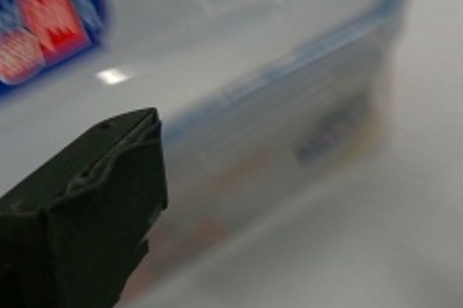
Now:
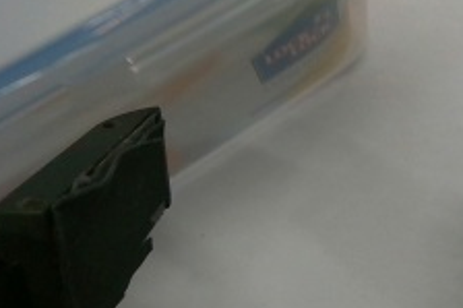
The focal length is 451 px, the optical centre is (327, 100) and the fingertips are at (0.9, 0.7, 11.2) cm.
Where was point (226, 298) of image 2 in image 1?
out of view
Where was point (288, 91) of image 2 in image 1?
[323, 173]
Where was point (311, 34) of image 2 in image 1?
[347, 125]
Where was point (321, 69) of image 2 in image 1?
[353, 153]
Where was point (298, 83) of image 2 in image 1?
[332, 165]
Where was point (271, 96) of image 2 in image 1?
[308, 176]
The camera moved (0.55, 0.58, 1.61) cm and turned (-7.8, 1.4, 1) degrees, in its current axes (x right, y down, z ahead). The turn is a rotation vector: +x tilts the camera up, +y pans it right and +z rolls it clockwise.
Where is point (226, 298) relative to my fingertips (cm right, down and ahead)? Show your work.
Match in image 1: out of view, so can't triangulate
Depth by eye ≈ 12.5 cm
Right of the camera = (x − centre x) × depth / focal length = (226 − 327) × 12.5 / 451 = -2.8 cm
Down from the camera = (y − centre y) × depth / focal length = (298 − 100) × 12.5 / 451 = 5.5 cm
From the fingertips = (right, down, depth) − fingertips = (-2.8, 5.5, 12.5) − (0.9, 0.7, 11.2) = (-3.7, 4.8, 1.3) cm
Is that point where the fingertips would close? no
